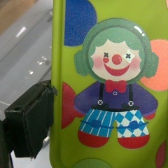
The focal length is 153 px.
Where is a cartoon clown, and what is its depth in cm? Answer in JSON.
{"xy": [117, 84], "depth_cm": 8.3}
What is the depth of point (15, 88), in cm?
23.8
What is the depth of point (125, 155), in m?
0.085
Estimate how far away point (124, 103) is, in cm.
8.3
